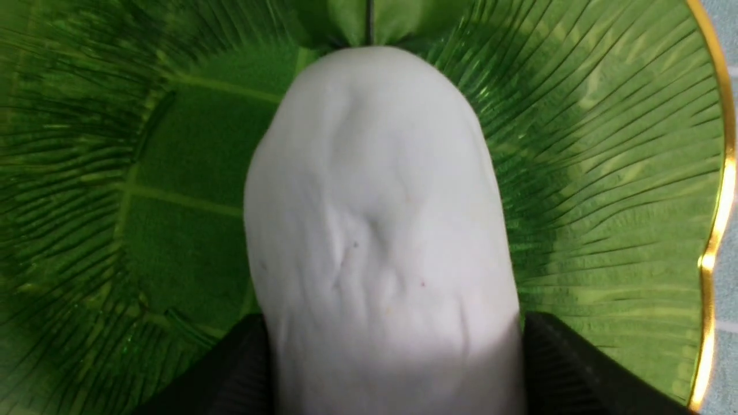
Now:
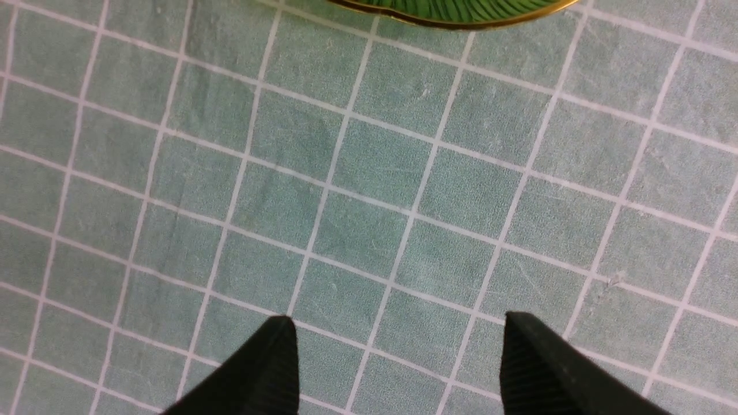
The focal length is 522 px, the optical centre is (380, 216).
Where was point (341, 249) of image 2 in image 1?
out of view
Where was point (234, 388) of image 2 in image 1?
on the gripper
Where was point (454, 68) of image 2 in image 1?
out of view
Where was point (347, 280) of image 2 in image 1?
out of view
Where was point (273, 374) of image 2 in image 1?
on the gripper
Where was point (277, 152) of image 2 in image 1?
out of view
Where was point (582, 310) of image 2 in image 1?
out of view
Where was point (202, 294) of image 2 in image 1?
out of view
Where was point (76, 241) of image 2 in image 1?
out of view
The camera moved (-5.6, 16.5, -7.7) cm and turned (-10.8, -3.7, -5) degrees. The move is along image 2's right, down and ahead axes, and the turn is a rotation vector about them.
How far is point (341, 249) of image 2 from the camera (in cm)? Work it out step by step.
In image 1: out of view, so can't triangulate
Depth ≈ 28.8 cm
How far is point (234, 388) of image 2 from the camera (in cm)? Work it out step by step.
In image 1: it moves with the camera, so can't triangulate
Depth ≈ 8.5 cm
